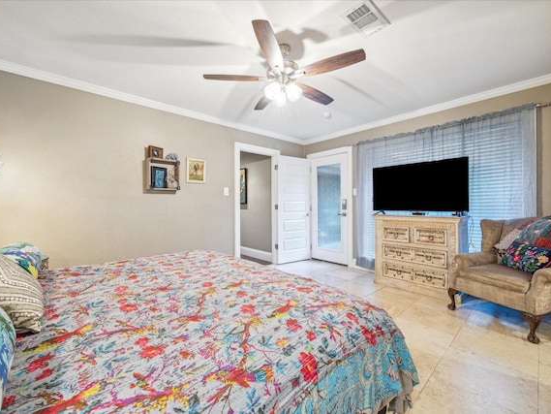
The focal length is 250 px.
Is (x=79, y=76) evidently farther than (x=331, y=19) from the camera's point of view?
Yes

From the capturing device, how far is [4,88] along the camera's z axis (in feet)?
7.34

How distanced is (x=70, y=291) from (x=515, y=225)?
387 centimetres

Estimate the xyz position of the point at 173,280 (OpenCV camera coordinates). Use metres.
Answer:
(-0.62, 0.45, 1.47)

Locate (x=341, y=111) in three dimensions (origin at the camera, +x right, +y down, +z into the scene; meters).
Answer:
(0.93, -1.35, 3.55)

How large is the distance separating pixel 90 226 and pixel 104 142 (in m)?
0.98

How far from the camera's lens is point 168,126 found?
3300mm

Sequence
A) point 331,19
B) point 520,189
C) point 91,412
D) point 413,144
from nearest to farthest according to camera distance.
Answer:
point 91,412 → point 331,19 → point 520,189 → point 413,144

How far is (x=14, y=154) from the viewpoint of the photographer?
7.47ft

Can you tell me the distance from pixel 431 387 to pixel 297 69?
8.07 ft

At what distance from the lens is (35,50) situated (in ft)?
6.82

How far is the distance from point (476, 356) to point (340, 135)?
3591 mm

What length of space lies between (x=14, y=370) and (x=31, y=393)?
0.15 metres

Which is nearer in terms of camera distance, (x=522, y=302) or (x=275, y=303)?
(x=275, y=303)

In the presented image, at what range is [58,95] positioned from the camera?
250 cm

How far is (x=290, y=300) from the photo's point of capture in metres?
1.18

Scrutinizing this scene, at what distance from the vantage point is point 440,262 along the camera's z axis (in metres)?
3.01

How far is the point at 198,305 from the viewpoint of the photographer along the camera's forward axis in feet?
3.66

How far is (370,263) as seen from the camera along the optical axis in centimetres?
407

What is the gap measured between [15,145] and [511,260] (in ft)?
16.1

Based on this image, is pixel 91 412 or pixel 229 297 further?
pixel 229 297

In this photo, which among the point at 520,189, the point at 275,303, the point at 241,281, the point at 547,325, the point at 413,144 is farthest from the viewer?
the point at 413,144

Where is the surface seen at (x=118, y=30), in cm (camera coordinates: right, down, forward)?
(-123, -138, 188)
